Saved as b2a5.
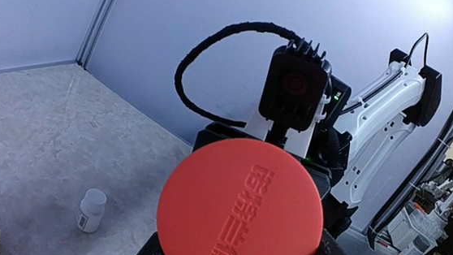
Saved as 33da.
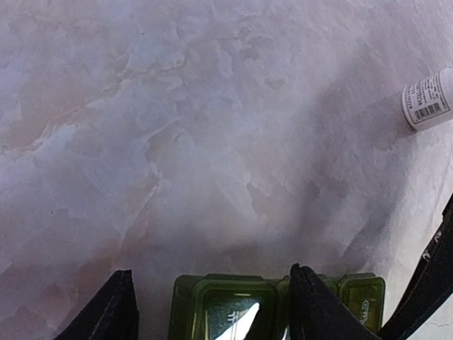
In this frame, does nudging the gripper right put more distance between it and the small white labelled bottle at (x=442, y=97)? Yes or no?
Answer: No.
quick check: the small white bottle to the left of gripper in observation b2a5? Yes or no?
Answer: Yes.
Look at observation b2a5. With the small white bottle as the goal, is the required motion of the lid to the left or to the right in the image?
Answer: Left.
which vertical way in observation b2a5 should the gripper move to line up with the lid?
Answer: Up.
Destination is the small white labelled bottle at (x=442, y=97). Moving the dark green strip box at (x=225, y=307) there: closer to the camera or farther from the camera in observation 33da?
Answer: Farther.
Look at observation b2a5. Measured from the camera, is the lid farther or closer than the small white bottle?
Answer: Closer.
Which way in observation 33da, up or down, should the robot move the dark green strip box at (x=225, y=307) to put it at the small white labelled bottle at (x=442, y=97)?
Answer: Up.
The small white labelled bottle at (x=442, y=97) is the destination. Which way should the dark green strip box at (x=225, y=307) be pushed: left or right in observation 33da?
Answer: Right.
